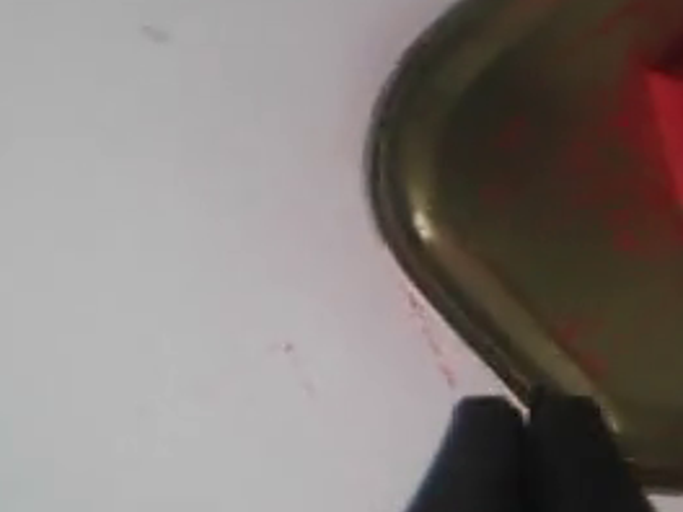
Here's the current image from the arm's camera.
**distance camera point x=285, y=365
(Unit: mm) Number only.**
201

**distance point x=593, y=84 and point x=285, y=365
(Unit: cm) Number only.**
6.4

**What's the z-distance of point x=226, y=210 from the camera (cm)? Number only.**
19.7

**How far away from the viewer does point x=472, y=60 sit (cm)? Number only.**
18.3

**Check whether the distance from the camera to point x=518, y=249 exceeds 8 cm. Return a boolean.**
True

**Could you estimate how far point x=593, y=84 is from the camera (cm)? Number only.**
18.5

